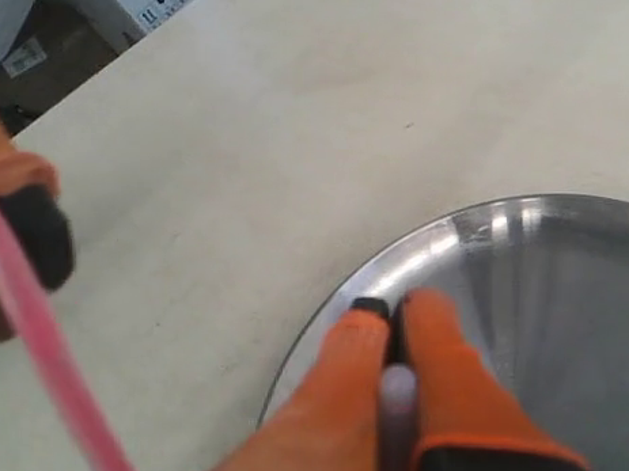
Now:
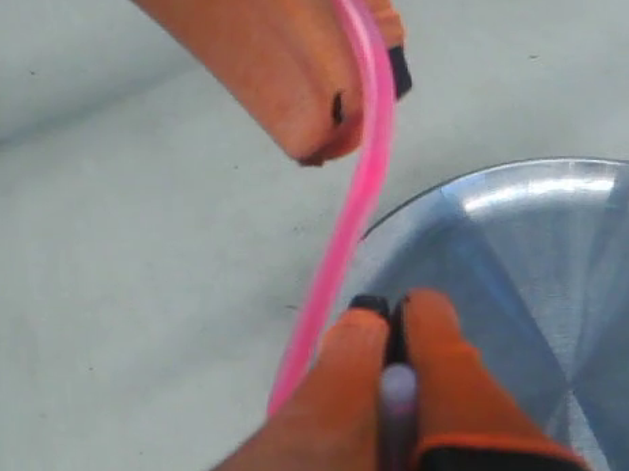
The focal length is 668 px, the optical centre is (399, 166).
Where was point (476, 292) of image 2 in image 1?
hidden
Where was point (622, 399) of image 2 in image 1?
[566, 427]
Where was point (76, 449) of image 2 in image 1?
out of view
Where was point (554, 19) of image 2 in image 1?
[420, 86]
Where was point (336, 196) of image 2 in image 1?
[259, 319]
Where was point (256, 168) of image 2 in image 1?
[177, 318]
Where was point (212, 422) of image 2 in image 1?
out of view
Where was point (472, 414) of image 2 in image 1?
on the gripper
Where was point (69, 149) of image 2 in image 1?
out of view
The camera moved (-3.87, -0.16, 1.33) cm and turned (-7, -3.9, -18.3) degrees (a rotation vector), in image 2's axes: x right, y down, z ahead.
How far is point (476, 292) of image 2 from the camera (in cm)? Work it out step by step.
Same point in image 1: hidden, so can't triangulate
Depth ≈ 36.0 cm
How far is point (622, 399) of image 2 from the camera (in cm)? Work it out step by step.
Same point in image 1: (566, 427)
Lens distortion: small
Corrected for the turn = (566, 427) rotated by (7, 3.9, 18.3) degrees = (530, 386)
Disparity in x = 530 − 622 = -92 px
Pixels from centre = 530 − 399 = 131 px
Depth = (focal length × move right − pixels from centre × move ahead) ÷ disparity = (668 × (-3.87) − 131 × 1.33) ÷ (-92) = (-2585.16 − 174.23) ÷ (-92) = -2759.39 ÷ (-92) = 30.0 cm
